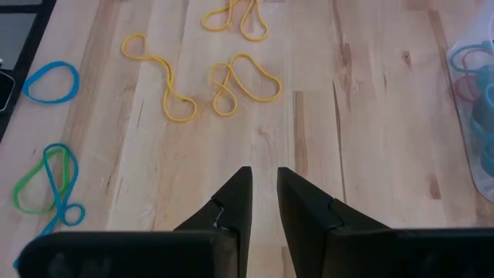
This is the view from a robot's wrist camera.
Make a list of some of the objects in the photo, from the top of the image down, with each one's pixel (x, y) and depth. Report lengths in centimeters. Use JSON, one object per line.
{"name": "yellow rubber band", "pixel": [147, 56], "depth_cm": 29.9}
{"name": "clear plastic container", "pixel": [471, 59], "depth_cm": 26.3}
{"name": "red rubber band", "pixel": [470, 79], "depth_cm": 24.7}
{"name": "blue rubber band", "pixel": [30, 80], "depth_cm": 29.4}
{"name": "green rubber band", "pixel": [21, 184], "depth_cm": 25.3}
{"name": "blue rubber band", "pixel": [62, 205], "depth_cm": 24.3}

